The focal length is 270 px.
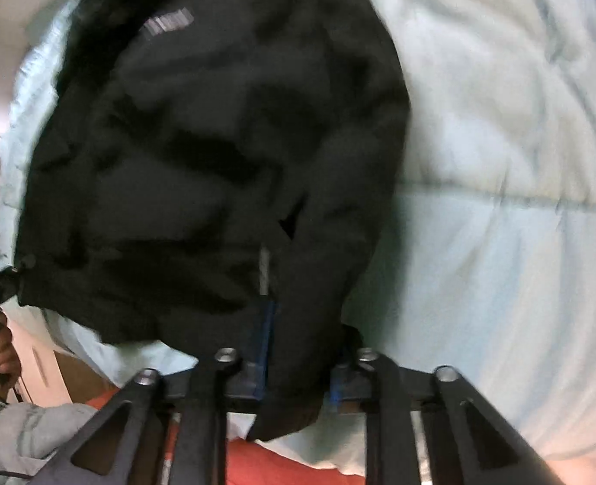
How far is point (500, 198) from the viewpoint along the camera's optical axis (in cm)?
11.1

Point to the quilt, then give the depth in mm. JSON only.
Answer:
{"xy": [512, 208], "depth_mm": 109}

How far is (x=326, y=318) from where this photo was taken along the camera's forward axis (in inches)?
3.53

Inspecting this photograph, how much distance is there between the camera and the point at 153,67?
0.547 feet

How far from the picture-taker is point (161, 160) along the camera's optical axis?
0.170 metres

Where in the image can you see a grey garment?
[36,425]

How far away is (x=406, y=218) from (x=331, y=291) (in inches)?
2.63

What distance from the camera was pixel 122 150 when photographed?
179 millimetres

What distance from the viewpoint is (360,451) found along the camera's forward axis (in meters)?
0.143

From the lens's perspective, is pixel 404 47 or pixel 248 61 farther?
pixel 248 61

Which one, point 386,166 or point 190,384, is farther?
point 386,166

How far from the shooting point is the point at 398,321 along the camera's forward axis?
133 mm

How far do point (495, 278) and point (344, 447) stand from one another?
150 mm

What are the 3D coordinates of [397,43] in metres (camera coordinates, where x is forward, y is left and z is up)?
(0.121, -0.062, 0.120)

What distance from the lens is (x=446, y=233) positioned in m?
0.123

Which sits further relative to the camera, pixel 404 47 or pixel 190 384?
pixel 404 47

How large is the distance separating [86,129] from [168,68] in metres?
0.117

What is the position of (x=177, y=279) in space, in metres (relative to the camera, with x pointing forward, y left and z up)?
(0.174, 0.085, -0.027)

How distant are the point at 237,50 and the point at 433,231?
0.174 meters
